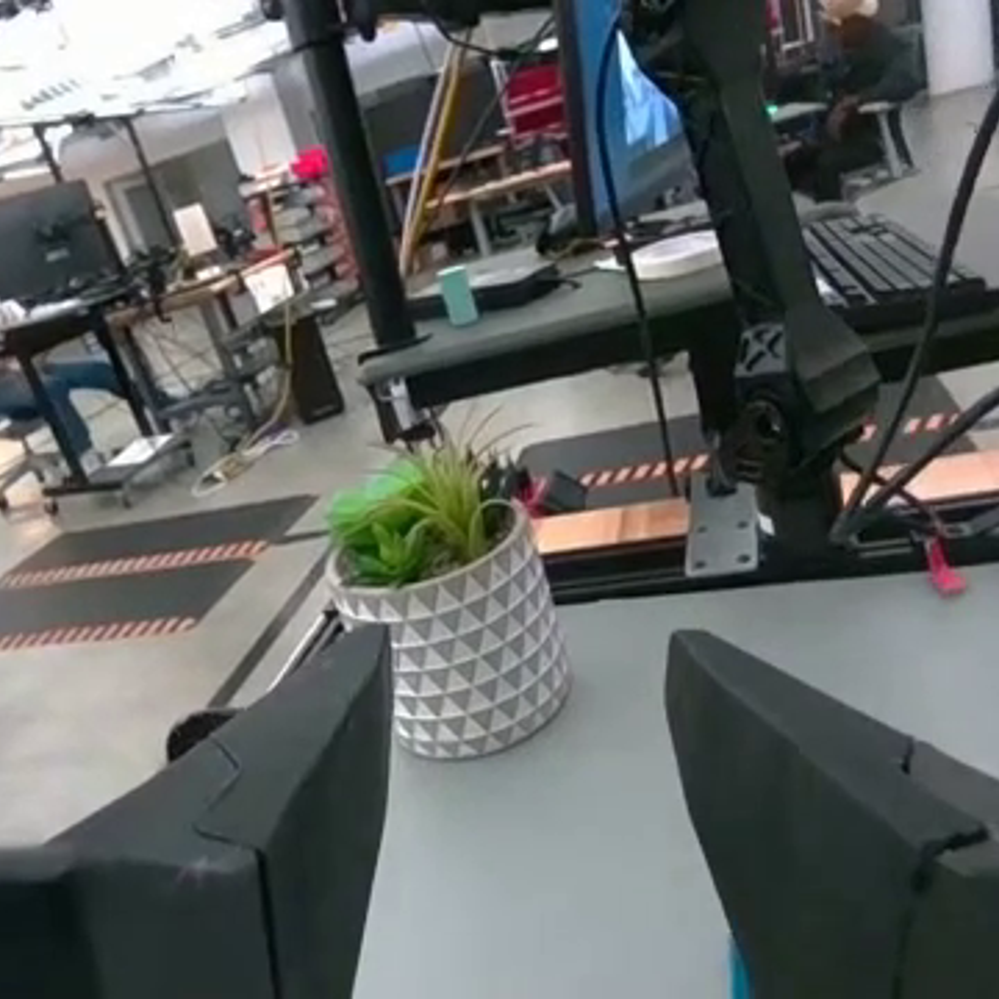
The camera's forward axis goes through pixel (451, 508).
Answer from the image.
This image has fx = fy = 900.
Estimate the camera-relative 3D coordinates of the potted plant. Units: m. Axes: x right, y down, z forward. (-0.010, 0.033, 0.518)
